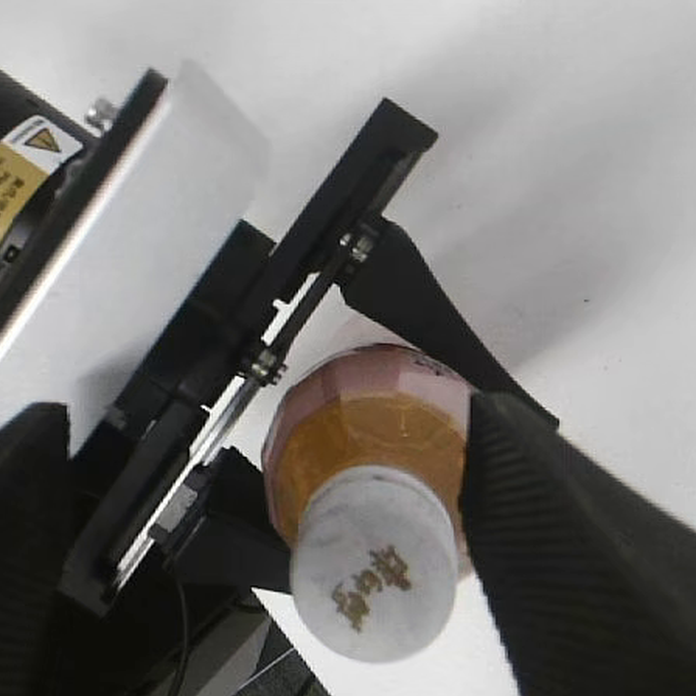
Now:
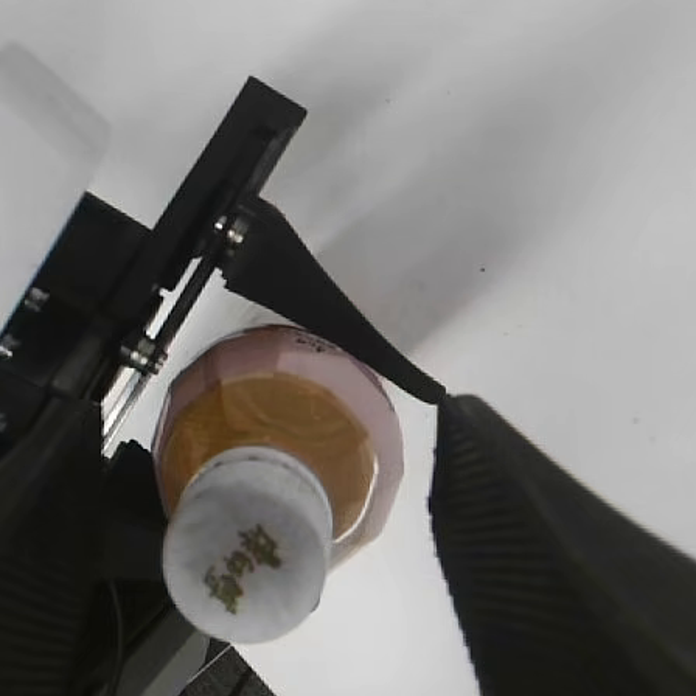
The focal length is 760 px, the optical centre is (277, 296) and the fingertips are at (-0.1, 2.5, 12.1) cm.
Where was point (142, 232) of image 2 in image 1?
[268, 244]
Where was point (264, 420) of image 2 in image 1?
[385, 439]
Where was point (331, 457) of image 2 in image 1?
[451, 482]
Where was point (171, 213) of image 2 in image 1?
[297, 228]
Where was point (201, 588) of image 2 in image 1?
[327, 603]
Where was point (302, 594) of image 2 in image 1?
[429, 618]
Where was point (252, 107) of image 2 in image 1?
[384, 129]
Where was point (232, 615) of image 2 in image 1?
[356, 633]
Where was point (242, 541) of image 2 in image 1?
[372, 560]
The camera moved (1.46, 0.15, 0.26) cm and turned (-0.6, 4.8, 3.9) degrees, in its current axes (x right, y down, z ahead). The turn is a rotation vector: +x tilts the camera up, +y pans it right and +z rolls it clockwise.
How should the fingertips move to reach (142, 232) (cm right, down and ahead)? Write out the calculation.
Same point in image 1: (268, 244)
Lens distortion: small
Corrected for the turn = (268, 244) rotated by (0.6, -4.8, -3.9) degrees = (200, 239)
Disparity in x = 200 - 142 = 58 px
Pixels from centre = 200 - 277 = -77 px
Depth = (focal length × move right - pixels from centre × move ahead) / disparity = (760 × 1.46 - (-77) × 0.26) / 58 = (1109.6 - (-20.02)) / 58 = 1129.62 / 58 = 19.5 cm
Right of the camera = (x - centre x) × depth / focal length = (142 - 277) × 19.5 / 760 = -3.5 cm
Down from the camera = (y - centre y) × depth / focal length = (232 - 296) × 19.5 / 760 = -1.6 cm
From the fingertips = (right, down, depth) - fingertips = (-3.5, -1.6, 19.5) - (-0.1, 2.5, 12.1) = (-3.4, -4.1, 7.4) cm
Between the fingers? no
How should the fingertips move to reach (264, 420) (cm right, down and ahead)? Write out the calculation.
Same point in image 1: (385, 439)
Lens distortion: small
Corrected for the turn = (385, 439) rotated by (0.6, -4.8, -3.9) degrees = (330, 424)
Disparity in x = 330 - 264 = 66 px
Pixels from centre = 330 - 277 = 53 px
Depth = (focal length × move right - pixels from centre × move ahead) / disparity = (760 × 1.46 - 53 × 0.26) / 66 = (1109.6 - 13.78) / 66 = 1095.82 / 66 = 16.6 cm
Right of the camera = (x - centre x) × depth / focal length = (264 - 277) × 16.6 / 760 = -0.3 cm
Down from the camera = (y - centre y) × depth / focal length = (420 - 296) × 16.6 / 760 = 2.7 cm
From the fingertips = (right, down, depth) - fingertips = (-0.3, 2.7, 16.6) - (-0.1, 2.5, 12.1) = (-0.2, 0.2, 4.5) cm
Between the fingers? no
